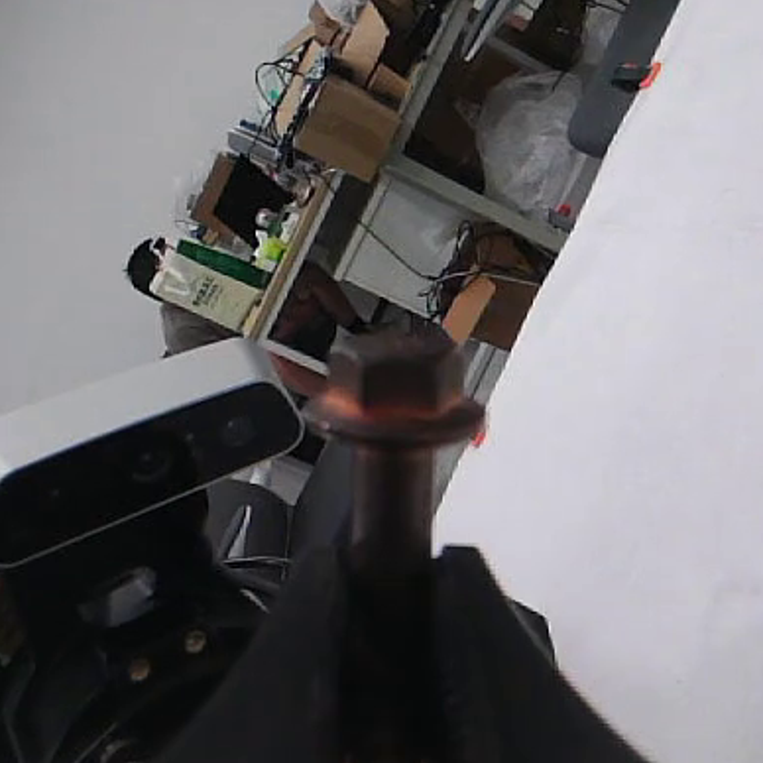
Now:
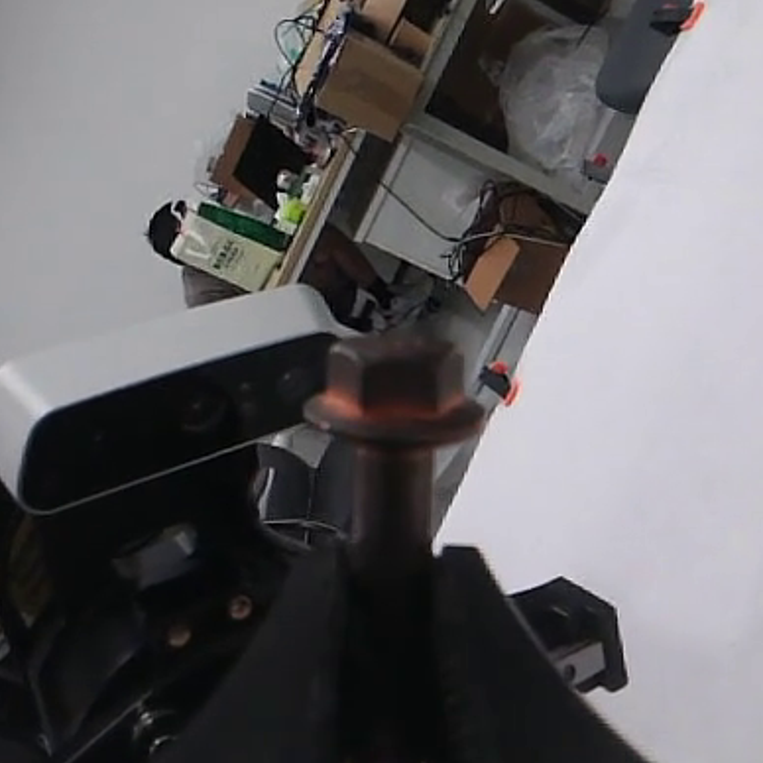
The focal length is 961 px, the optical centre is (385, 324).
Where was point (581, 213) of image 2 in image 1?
[553, 254]
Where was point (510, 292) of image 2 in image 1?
[486, 330]
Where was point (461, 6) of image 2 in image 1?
[437, 53]
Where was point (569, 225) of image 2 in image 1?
[543, 264]
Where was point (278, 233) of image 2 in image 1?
[257, 270]
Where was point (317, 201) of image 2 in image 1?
[296, 239]
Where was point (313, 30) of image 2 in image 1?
[293, 73]
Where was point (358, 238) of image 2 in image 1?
[337, 276]
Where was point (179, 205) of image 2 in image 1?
[159, 242]
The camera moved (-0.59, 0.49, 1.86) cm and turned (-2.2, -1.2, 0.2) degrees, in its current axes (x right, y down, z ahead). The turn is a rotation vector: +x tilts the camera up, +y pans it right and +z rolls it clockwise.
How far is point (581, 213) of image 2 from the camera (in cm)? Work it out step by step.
Same point in image 1: (553, 254)
Lens distortion: small
Without the rotation = (553, 254) rotated by (2.2, 1.2, -0.2) degrees = (574, 216)
Disparity in x = 574 - 581 = -7 px, too small to triangulate
Estimated depth: about 224.5 cm
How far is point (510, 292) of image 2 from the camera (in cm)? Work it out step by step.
Same point in image 1: (486, 330)
Lens distortion: small
Without the rotation = (486, 330) rotated by (2.2, 1.2, -0.2) degrees = (506, 293)
Disparity in x = 506 - 510 = -4 px, too small to triangulate
Estimated depth: about 230.7 cm
